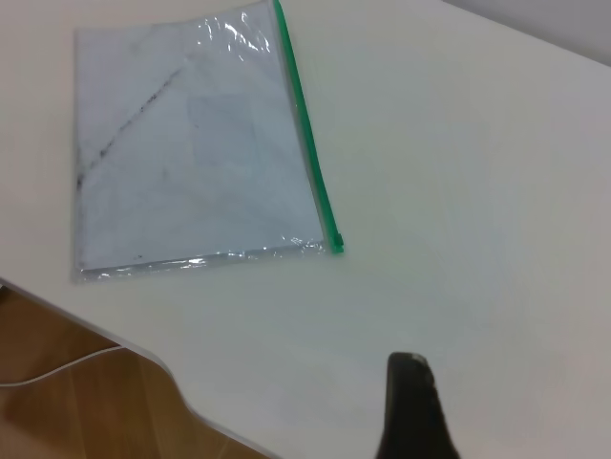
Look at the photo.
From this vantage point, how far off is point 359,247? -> About 54.3 cm.
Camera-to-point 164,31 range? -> About 66.2 cm.
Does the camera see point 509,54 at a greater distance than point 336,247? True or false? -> True.
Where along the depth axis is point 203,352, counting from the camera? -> About 47.7 cm.
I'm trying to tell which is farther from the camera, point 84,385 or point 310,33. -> Point 84,385.
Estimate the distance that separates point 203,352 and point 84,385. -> About 92.8 cm.
